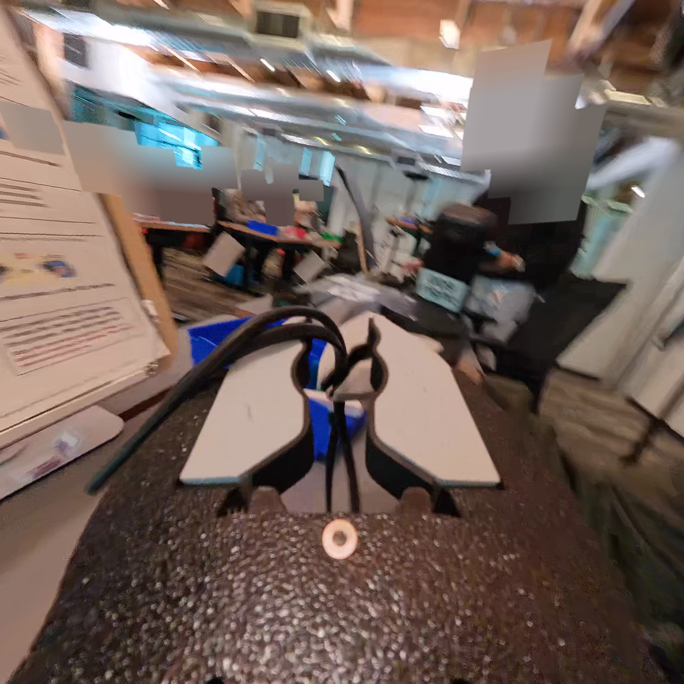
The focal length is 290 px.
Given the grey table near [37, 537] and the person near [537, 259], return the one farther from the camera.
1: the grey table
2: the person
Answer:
2
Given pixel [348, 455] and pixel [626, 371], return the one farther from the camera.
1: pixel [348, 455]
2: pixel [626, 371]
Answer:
2
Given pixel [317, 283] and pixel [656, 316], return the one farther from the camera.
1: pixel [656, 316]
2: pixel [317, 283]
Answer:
1
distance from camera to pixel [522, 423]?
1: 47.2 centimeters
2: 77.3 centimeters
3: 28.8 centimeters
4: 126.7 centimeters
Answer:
3
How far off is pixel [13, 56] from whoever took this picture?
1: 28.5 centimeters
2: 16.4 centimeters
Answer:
1
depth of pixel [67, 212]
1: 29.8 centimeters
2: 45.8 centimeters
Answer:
1
